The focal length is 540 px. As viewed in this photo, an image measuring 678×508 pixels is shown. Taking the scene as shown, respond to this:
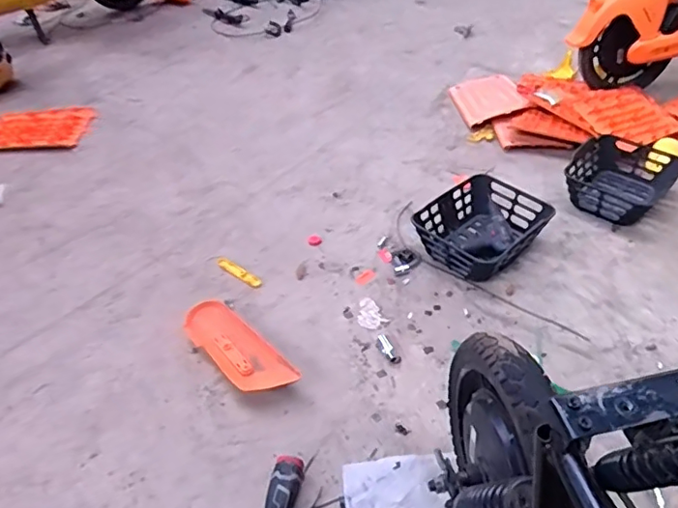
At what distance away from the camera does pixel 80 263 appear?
4.952 feet

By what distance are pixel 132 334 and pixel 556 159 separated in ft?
4.730

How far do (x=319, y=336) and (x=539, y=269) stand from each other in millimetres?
647

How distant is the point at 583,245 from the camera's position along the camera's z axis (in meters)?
1.538

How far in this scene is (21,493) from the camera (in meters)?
1.044

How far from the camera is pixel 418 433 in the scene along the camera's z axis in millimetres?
1085

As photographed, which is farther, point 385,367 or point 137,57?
point 137,57

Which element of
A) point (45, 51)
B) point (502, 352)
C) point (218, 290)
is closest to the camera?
point (502, 352)

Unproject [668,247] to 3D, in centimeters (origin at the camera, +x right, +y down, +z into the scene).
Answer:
(97.7, -1.9, 151.5)

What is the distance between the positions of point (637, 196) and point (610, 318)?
63.5 centimetres

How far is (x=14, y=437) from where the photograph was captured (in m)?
1.141

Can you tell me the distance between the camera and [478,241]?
4.875 feet

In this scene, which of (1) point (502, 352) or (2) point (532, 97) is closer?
(1) point (502, 352)

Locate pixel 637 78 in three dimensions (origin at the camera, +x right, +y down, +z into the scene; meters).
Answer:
(1.336, -0.784, 2.323)

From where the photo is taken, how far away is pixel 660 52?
209.4 cm

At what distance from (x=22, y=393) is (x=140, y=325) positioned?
0.896 feet

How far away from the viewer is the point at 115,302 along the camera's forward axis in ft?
4.630

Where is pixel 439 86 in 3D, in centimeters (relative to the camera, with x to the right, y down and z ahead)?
(44.5, -73.2, 234.8)

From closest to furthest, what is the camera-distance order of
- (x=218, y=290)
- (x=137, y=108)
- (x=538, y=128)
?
(x=218, y=290) → (x=538, y=128) → (x=137, y=108)

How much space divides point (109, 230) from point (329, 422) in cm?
87.3

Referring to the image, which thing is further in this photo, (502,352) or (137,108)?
(137,108)

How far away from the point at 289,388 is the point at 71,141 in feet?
4.431

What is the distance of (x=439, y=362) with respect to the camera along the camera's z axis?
122.8 cm
